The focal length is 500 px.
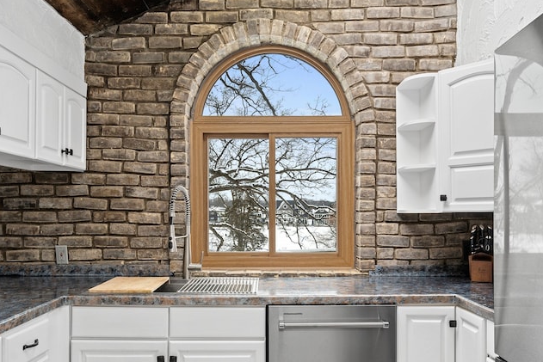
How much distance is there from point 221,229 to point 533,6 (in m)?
2.13

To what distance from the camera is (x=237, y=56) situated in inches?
125

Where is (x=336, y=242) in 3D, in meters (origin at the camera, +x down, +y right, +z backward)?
(0.40, 0.42, -3.23)

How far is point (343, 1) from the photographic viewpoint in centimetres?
310

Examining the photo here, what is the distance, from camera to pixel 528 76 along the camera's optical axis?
3.94 ft

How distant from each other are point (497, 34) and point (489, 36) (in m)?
0.08

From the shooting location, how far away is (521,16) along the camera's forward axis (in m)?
2.46

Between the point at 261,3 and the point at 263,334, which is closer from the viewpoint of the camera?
the point at 263,334

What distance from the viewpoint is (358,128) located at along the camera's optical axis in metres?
3.11

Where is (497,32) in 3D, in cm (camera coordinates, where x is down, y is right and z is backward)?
(-80, 122, -268)

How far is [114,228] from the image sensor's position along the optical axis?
3.07 m

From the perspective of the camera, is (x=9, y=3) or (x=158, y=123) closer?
(x=9, y=3)

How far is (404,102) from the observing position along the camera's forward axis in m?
2.97

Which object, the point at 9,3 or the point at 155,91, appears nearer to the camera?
the point at 9,3

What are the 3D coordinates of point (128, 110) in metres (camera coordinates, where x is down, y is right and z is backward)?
(-0.44, -0.88, -3.09)

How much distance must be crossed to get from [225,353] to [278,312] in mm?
325

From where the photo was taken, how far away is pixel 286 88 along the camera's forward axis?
3.23 metres

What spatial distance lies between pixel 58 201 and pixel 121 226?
0.41 meters

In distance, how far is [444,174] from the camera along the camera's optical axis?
8.78 feet

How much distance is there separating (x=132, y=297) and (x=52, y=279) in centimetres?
78

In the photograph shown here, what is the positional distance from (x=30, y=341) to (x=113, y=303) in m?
0.43
